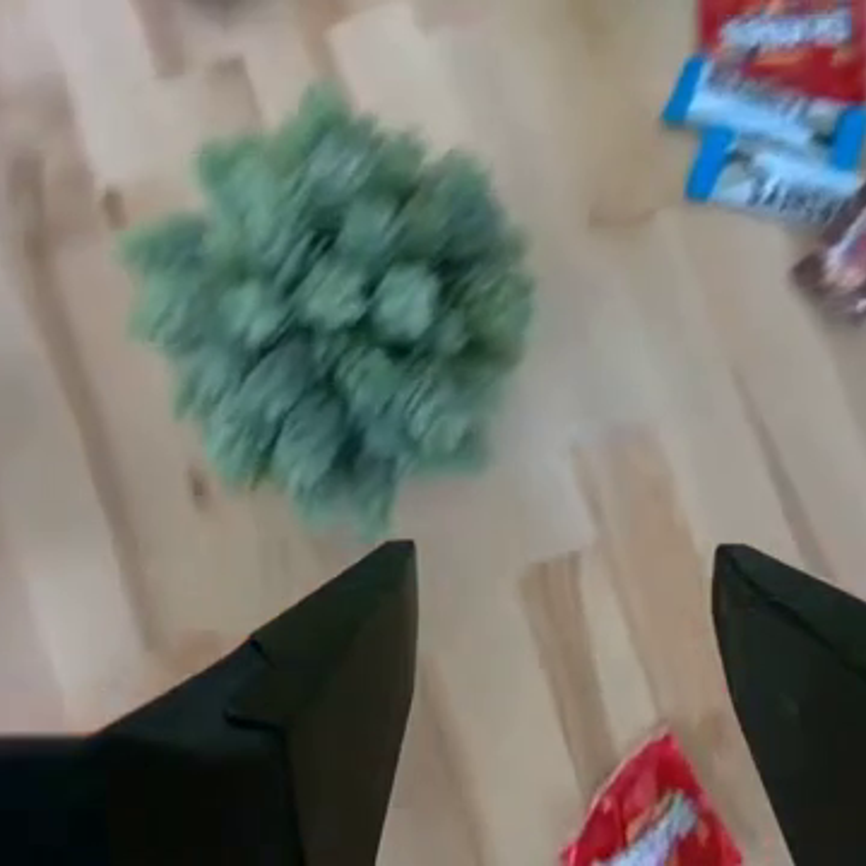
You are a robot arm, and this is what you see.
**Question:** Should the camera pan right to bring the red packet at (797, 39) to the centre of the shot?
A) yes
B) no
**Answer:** A

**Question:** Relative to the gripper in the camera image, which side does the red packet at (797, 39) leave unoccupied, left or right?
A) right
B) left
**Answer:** B

